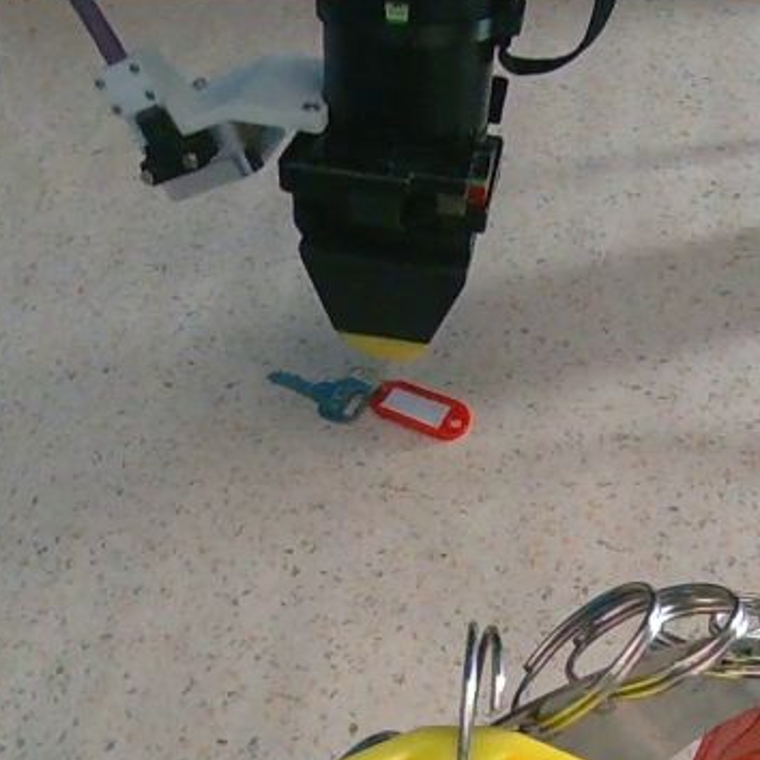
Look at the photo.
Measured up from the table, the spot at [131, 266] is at 0 millimeters.
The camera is 297 millimeters above the table.
